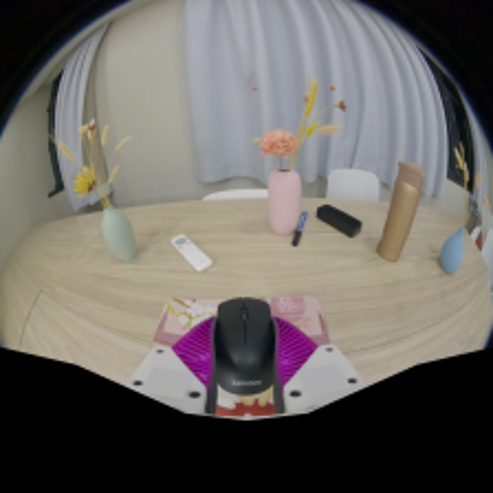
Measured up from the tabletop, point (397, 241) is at 2 inches.
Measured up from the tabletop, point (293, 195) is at 4 inches.
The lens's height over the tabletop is 10 inches.
